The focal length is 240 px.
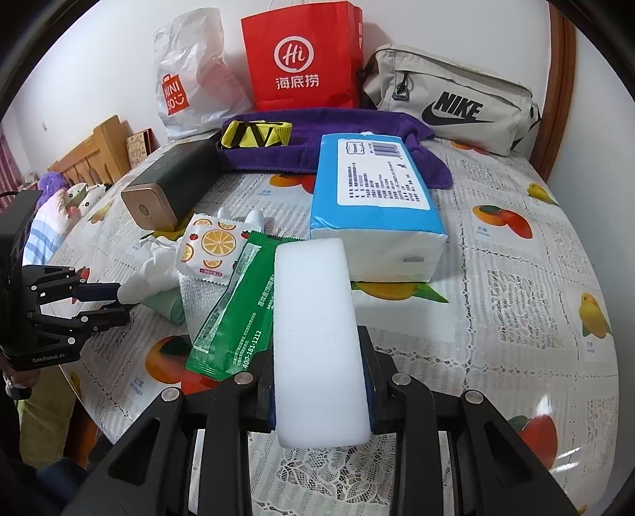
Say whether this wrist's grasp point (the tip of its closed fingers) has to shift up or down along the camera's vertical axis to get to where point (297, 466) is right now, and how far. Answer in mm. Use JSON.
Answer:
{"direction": "down", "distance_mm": 77}

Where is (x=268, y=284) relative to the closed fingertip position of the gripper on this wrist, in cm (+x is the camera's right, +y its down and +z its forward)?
(-4.0, -2.6, 4.3)

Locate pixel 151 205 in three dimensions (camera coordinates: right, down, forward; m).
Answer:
(-0.190, -0.071, 0.216)

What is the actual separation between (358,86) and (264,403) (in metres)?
0.541

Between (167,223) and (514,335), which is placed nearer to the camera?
(514,335)

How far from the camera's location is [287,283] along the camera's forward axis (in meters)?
0.099

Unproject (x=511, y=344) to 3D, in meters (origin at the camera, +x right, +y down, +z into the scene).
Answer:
(0.143, 0.056, 0.138)

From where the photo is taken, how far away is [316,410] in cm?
7.0

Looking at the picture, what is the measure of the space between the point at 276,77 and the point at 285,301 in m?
0.515

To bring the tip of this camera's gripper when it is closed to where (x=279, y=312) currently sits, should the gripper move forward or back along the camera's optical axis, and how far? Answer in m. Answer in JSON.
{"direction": "back", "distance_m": 0.037}

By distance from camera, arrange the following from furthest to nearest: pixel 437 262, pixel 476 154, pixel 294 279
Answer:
1. pixel 476 154
2. pixel 437 262
3. pixel 294 279

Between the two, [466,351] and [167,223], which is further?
[167,223]

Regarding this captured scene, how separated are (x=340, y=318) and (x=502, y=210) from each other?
27.6 centimetres

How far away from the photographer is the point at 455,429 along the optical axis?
60 mm

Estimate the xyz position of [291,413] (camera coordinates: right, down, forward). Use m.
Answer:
(-0.010, 0.047, 0.070)

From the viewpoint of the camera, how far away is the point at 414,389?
70 mm

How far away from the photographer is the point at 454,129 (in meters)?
0.353

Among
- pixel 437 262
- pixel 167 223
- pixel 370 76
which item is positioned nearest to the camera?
pixel 437 262

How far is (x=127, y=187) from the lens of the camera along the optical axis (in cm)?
21.1

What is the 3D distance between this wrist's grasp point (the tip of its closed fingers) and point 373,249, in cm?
6.4

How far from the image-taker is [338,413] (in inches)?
2.75

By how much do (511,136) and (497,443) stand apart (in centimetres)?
53.2

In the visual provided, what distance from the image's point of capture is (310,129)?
0.399m

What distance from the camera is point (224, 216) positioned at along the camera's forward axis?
0.239 metres

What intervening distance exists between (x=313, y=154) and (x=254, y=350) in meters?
0.228

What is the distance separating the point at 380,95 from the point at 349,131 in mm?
121
